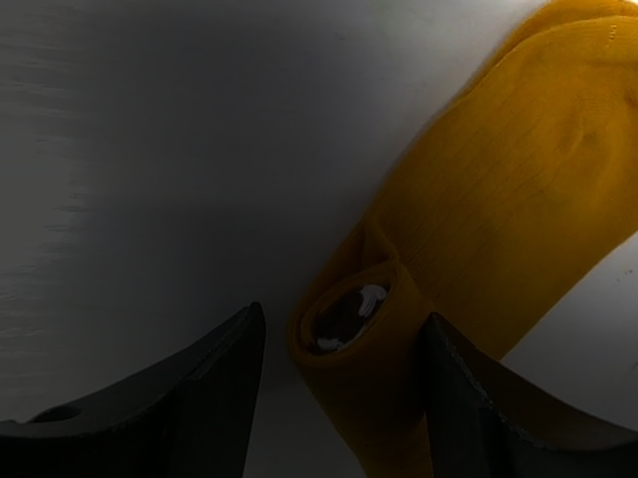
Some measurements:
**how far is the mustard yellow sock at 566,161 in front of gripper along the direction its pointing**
0.047m

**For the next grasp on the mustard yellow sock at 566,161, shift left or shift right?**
right

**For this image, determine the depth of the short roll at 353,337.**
0.135m

